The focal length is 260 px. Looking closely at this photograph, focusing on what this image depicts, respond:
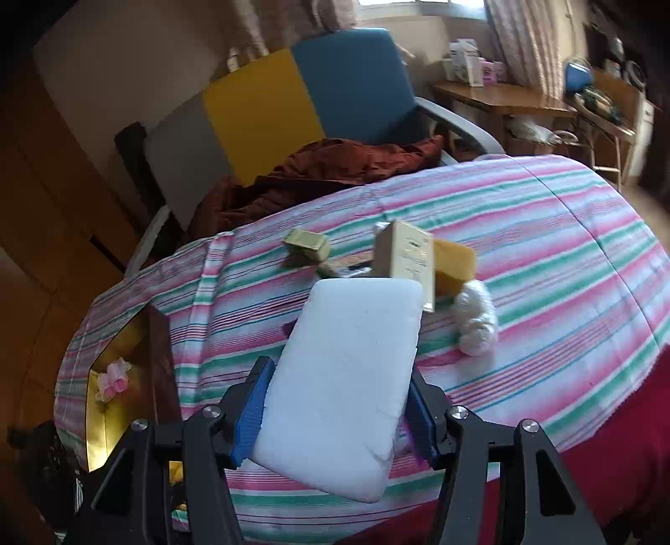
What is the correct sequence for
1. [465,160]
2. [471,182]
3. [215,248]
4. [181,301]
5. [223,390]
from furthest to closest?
[465,160] → [215,248] → [181,301] → [471,182] → [223,390]

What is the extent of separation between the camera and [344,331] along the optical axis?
111mm

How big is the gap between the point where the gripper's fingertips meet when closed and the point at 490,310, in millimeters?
178

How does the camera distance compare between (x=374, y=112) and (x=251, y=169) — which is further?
(x=251, y=169)

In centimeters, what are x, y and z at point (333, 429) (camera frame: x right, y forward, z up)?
(0.0, 8.4, -4.9)

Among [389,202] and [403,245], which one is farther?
[389,202]

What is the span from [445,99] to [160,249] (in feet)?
4.855

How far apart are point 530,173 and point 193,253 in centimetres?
74.5

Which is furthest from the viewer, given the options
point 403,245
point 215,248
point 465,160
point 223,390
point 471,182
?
point 465,160

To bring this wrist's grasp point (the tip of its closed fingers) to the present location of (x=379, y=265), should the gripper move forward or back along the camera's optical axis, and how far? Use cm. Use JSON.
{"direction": "forward", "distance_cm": 13.8}

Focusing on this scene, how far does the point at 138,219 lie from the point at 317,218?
4.810ft

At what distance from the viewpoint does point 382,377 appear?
94mm

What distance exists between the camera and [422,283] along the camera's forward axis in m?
0.245

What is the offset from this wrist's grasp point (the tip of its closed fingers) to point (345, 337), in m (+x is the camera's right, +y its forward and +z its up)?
(0.004, -0.021, 0.018)

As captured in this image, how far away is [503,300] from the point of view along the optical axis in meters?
0.255

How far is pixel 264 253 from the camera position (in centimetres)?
42.7

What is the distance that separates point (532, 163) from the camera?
0.375 m

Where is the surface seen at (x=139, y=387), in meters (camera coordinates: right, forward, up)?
(-0.355, 0.348, -0.171)

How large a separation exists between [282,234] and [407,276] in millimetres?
275

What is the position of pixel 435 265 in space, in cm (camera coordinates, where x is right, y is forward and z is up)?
(11.4, 27.3, 3.2)

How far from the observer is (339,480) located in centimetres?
7.0

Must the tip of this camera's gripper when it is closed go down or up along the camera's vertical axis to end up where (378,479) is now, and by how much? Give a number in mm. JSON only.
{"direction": "down", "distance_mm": 25}

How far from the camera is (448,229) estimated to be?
0.342 meters

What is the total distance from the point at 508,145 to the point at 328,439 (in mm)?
1093

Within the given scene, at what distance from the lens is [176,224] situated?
1.021 metres

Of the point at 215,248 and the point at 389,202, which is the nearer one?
the point at 389,202

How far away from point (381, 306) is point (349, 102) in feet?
3.038
